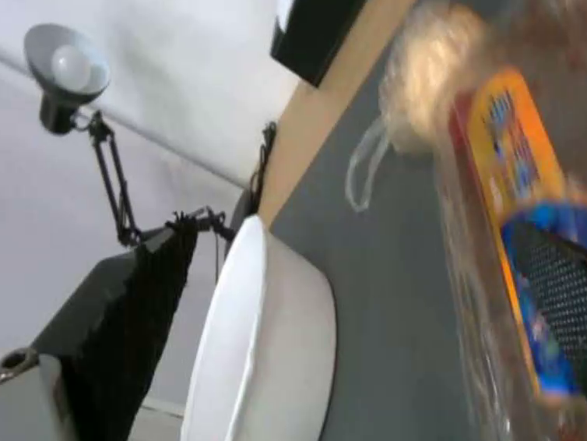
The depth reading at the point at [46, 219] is 935 mm.
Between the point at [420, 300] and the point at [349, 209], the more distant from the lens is the point at [349, 209].
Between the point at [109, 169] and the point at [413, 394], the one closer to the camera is the point at [413, 394].
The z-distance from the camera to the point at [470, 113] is 227 mm.
